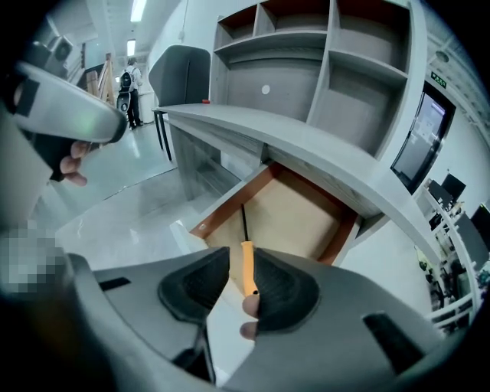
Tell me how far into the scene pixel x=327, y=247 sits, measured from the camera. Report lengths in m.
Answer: About 0.171 meters
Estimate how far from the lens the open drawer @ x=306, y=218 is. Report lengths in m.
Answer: About 0.209 meters
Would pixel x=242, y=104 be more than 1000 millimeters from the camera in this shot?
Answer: No
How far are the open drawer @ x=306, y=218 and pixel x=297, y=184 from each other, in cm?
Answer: About 7.9 centimeters
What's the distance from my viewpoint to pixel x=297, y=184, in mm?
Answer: About 248 millimeters
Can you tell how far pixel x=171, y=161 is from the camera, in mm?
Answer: About 866 millimeters
